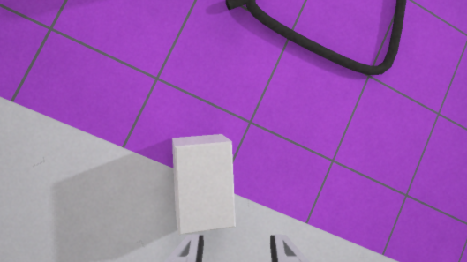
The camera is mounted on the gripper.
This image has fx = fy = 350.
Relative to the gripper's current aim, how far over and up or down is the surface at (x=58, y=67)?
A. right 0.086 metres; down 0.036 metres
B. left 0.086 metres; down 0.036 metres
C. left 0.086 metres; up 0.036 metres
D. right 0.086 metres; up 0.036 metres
C
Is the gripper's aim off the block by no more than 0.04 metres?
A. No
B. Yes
B
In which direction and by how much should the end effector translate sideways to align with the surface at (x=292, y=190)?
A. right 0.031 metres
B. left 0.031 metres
A
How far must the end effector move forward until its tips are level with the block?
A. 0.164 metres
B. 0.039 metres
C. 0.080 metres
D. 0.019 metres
B
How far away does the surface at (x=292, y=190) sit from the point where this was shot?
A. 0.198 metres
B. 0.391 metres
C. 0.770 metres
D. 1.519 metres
A
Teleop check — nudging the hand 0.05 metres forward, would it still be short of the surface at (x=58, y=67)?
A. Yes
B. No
A
